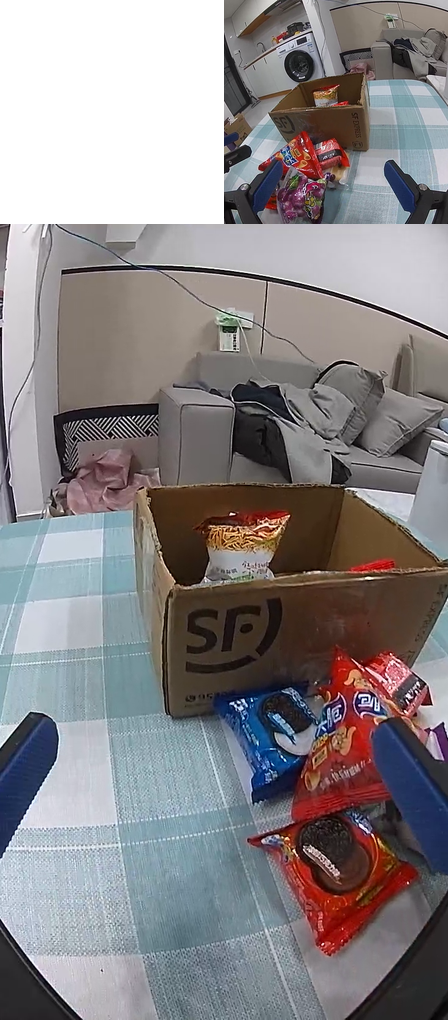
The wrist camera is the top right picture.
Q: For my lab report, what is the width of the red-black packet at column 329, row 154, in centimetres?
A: 4.8
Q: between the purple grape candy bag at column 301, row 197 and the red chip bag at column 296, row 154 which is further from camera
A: red chip bag
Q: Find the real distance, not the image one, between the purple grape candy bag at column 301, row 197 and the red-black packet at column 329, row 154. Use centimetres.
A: 8.8
